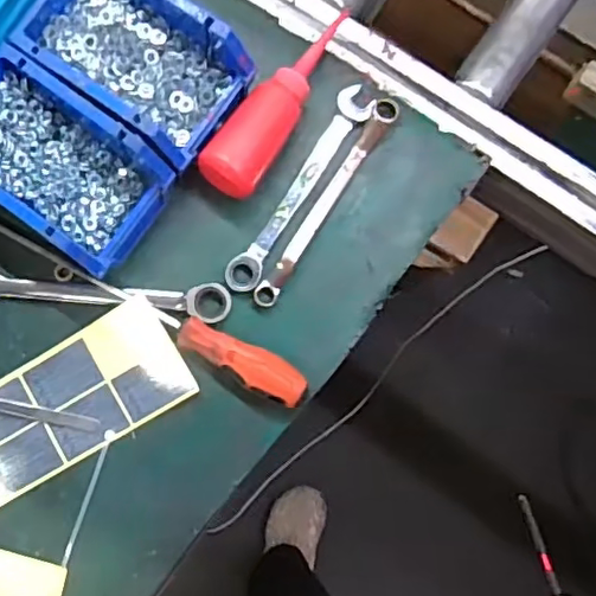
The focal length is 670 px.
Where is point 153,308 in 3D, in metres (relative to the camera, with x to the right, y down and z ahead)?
(-0.117, 0.009, 0.513)

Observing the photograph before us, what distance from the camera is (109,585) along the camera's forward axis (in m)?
0.49

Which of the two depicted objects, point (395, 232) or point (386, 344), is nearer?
point (395, 232)

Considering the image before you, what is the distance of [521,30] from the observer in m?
0.62

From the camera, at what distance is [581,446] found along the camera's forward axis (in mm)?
1377

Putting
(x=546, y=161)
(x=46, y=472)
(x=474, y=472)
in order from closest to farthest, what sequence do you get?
(x=46, y=472) < (x=546, y=161) < (x=474, y=472)

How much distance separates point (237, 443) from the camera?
0.52 meters

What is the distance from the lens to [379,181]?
1.827 feet

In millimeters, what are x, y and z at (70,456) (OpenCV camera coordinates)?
(-185, 128, 506)

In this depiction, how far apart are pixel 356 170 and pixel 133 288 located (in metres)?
0.20

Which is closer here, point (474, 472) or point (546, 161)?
point (546, 161)

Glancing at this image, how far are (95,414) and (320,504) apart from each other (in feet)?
2.66

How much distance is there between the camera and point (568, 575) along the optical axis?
1.33 m

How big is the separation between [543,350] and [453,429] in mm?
220

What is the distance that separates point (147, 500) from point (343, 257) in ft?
0.81

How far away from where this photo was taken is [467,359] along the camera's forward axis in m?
1.33

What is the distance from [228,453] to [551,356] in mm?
923

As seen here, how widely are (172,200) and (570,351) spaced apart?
95.1 centimetres

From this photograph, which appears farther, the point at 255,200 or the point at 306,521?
the point at 306,521

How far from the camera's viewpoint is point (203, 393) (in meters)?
0.52

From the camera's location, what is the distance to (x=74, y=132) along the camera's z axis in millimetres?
514

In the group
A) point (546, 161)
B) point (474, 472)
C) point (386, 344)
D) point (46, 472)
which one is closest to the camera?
point (46, 472)

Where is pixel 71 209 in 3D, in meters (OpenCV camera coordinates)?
(-0.183, -0.070, 0.512)
